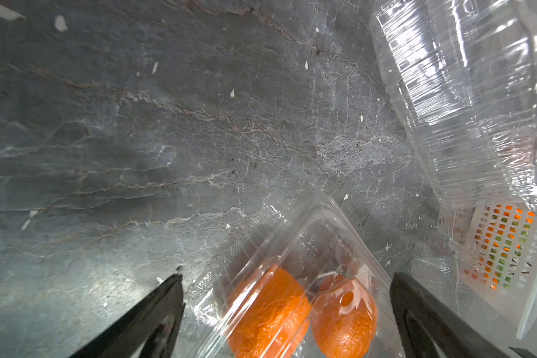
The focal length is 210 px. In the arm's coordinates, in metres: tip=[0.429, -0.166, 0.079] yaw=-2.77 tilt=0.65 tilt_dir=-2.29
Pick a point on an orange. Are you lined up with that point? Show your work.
Orange: at (271, 328)
Where the gripper would land if lowered straight down: (237, 232)
Gap right in the image: about 0.007 m
Gap up in the image: about -0.047 m
Image right, in the arm's axes = (cos(yaw), sin(yaw)) = (cos(-2.77), sin(-2.77)) = (-0.932, -0.363)
Image up, in the arm's axes = (-sin(yaw), cos(yaw)) = (0.363, -0.932)
Move = gap right * image right + gap up * image up = 0.007 * (-0.932, -0.363) + (-0.047) * (0.363, -0.932) = (-0.024, 0.041) m
Goal = tip + move = (0.429, -0.166) + (-0.024, 0.041) = (0.405, -0.125) m
Length of the move = sqrt((-0.024)^2 + 0.041^2) = 0.048 m
Lined up (within 0.02 m)? 0.048 >= 0.02, so no
